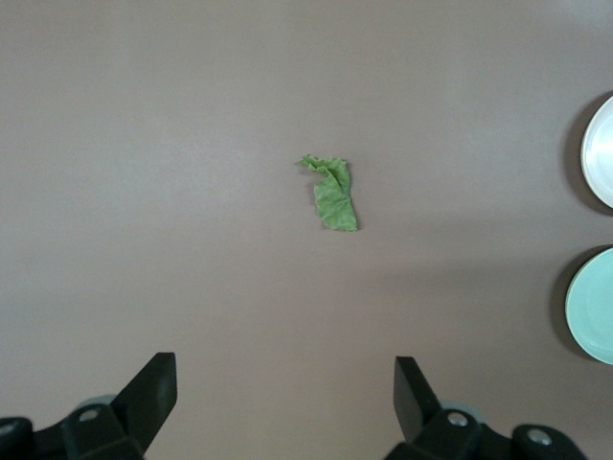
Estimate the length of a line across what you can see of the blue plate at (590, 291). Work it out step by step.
Physical span: about 15.2 cm
Edges: (589, 261), (589, 354)
Span in the image = 354 - 261 = 93 px
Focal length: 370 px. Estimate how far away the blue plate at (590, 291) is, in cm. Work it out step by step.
Distance from the camera = focal length * physical span / span in the image = 370 * 15.2 / 93 = 60.5 cm
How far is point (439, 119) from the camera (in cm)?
57.6
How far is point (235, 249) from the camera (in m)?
0.607
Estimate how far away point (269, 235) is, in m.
0.604
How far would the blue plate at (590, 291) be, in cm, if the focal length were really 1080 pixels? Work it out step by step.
Distance from the camera = focal length * physical span / span in the image = 1080 * 15.2 / 93 = 176.5 cm
